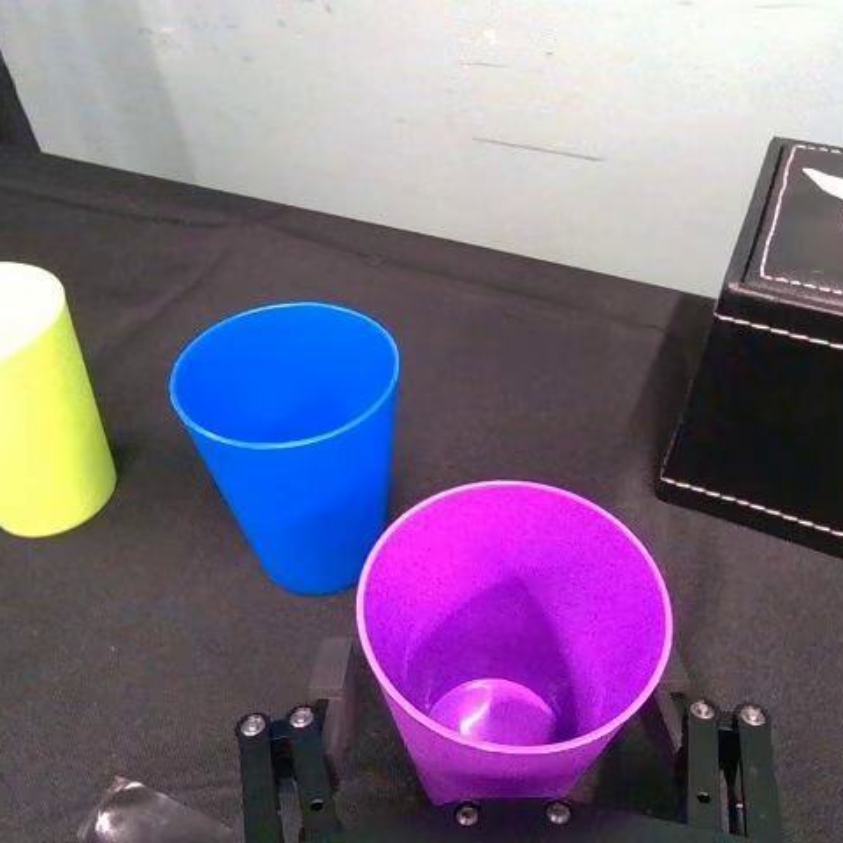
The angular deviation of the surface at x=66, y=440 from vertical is 7°.
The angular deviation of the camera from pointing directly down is 47°.
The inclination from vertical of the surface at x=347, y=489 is 8°.
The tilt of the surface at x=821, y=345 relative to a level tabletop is 86°.
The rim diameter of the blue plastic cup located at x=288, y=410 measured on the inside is 6 centimetres.
